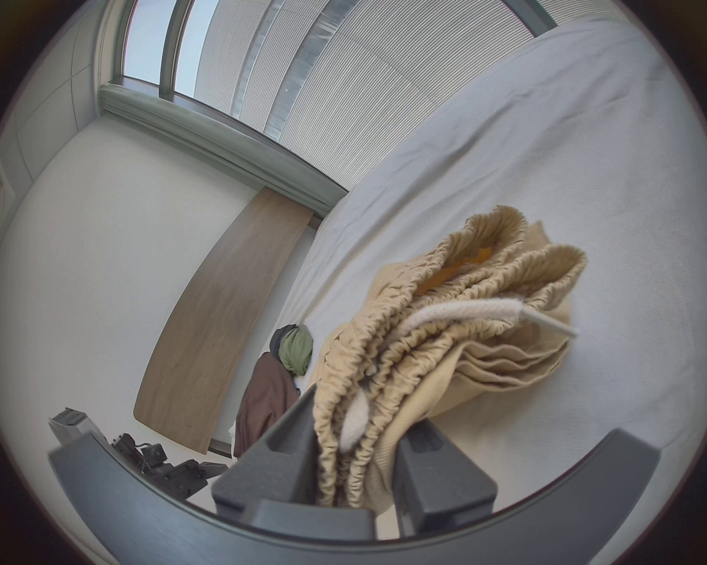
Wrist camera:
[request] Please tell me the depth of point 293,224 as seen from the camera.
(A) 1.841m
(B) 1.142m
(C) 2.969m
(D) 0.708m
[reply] B
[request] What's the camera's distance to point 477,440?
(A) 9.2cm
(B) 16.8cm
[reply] A
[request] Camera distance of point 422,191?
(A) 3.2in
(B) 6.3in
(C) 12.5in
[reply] C
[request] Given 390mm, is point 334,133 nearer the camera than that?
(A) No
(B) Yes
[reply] A
